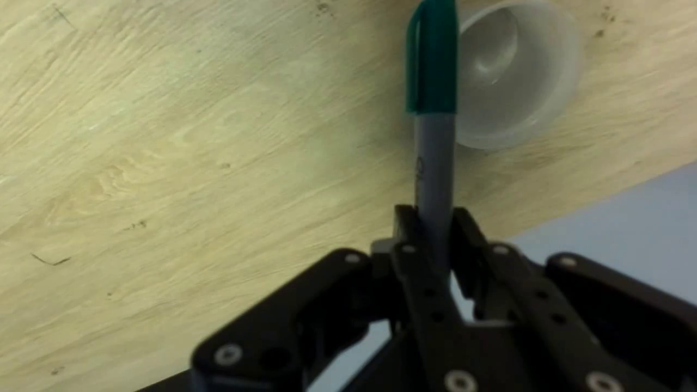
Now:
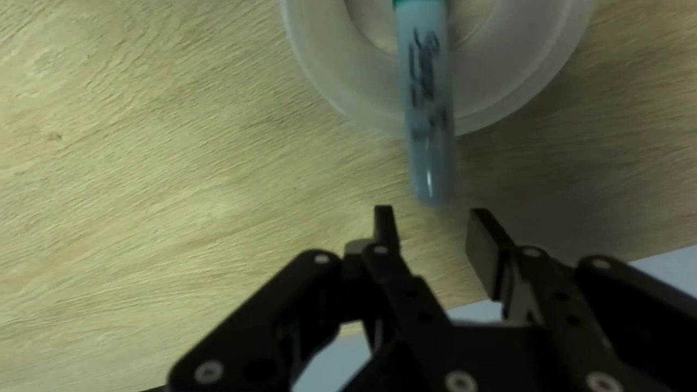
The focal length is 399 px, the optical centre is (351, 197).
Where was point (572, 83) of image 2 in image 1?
hidden
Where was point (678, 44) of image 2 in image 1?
[614, 78]
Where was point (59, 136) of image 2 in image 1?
[228, 165]
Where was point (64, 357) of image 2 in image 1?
[191, 327]
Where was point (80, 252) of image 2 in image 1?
[224, 244]
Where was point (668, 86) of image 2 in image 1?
[610, 101]
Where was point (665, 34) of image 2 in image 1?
[607, 74]
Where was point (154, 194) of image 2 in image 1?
[288, 196]
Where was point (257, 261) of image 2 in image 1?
[352, 233]
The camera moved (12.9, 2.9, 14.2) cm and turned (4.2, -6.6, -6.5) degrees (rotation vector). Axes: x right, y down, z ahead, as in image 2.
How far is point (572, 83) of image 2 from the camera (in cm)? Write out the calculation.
In image 1: hidden, so can't triangulate
Estimated depth ≈ 23.7 cm
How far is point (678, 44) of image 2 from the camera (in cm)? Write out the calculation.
In image 1: (614, 78)
Lens distortion: small
With the camera's turn undone = (614, 78) rotated by (-4.2, 6.6, 6.5) degrees = (692, 135)
Disparity in y = 135 - 44 = 91 px
Pixels from centre = 135 - 197 = -62 px
Depth = (focal length × move down - pixels from centre × move ahead) / disparity = (399 × 2.9 - (-62) × 14.2) / 91 = (1157.1 - (-880.4)) / 91 = 2037.5 / 91 = 22.4 cm
